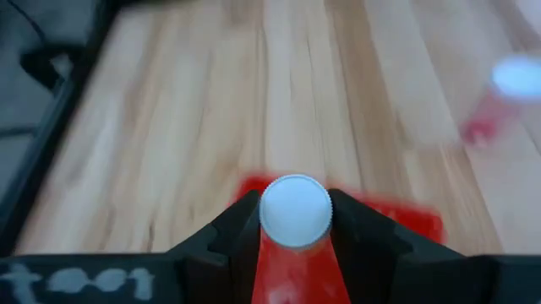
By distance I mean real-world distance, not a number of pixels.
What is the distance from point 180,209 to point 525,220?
24.9cm

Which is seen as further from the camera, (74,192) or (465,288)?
(74,192)

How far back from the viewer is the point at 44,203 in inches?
10.88

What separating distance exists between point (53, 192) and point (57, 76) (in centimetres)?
18.2

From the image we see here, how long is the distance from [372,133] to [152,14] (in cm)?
37.7

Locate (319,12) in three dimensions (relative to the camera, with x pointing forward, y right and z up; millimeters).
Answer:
(320, 54, 169)

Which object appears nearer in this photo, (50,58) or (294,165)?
(294,165)

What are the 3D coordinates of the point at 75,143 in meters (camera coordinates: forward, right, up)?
(0.309, -0.225, 0.014)

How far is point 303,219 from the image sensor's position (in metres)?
0.10

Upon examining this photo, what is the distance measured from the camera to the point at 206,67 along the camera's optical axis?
320 mm

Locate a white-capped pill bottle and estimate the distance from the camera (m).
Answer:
[295, 210], 0.096 m

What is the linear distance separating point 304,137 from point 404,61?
122 millimetres

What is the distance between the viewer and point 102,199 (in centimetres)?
26.1

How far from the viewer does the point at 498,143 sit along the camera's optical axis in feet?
0.66

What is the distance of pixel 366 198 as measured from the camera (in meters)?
0.20

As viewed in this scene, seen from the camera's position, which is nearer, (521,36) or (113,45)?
(521,36)

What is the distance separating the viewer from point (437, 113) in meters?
0.22

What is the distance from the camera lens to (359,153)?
0.22 metres
